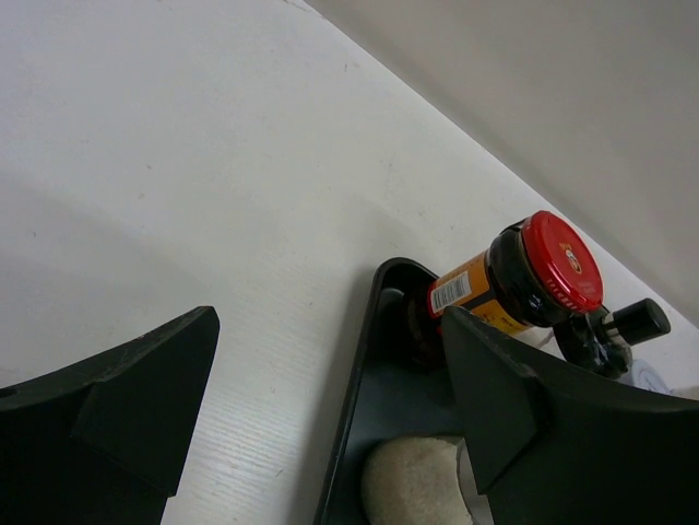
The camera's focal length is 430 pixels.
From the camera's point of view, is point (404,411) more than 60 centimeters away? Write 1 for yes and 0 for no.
0
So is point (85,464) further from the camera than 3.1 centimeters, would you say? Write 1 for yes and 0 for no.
1
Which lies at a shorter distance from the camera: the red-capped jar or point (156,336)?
point (156,336)
